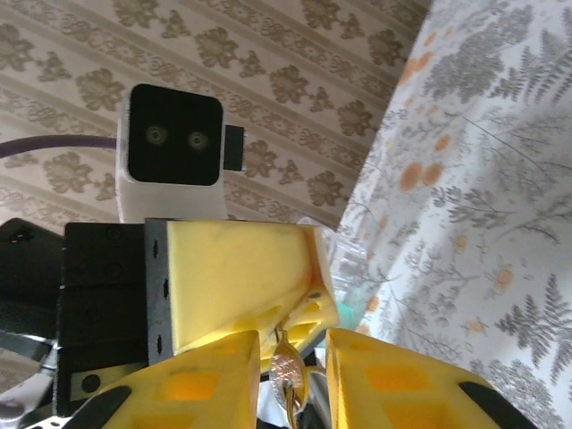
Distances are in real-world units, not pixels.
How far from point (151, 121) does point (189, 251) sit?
3.41 inches

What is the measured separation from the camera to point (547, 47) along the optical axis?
1.009 feet

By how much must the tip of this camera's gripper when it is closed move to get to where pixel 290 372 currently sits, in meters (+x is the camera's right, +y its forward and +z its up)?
(-0.001, 0.004, -0.009)

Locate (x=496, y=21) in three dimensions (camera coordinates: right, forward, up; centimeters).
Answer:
(23.5, 39.0, 21.8)

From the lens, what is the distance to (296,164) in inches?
24.91

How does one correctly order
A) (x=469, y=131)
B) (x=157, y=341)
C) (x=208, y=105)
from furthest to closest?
(x=469, y=131), (x=208, y=105), (x=157, y=341)

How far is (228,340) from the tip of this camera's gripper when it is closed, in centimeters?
2.0

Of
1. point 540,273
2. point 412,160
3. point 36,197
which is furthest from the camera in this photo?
point 36,197

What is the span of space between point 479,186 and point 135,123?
0.299 m

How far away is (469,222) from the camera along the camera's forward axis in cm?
31.7

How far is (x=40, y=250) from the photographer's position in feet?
0.593

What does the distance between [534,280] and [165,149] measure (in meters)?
0.254

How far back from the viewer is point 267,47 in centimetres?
59.5

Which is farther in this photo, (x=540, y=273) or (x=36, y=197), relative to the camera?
(x=36, y=197)

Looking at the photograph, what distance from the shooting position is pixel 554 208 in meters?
0.247

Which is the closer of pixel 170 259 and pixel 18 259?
pixel 170 259

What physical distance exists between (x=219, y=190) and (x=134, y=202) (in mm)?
38

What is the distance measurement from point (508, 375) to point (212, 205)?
0.228 m

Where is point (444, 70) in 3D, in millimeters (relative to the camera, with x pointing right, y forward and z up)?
(203, 451, 188)

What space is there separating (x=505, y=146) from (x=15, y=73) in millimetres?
655

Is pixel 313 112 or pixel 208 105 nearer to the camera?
pixel 208 105

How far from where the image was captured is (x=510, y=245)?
0.269 metres

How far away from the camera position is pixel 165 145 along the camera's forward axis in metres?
0.151

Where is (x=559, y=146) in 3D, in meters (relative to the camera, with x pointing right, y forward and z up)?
(0.206, 0.262, 0.052)

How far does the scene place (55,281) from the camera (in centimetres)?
17.7

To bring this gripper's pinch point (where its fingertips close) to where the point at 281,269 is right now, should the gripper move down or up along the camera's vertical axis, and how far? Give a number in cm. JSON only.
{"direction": "up", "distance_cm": 2.3}

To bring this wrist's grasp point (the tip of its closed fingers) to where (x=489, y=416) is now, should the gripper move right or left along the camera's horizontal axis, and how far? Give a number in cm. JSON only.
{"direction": "right", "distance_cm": 3.0}
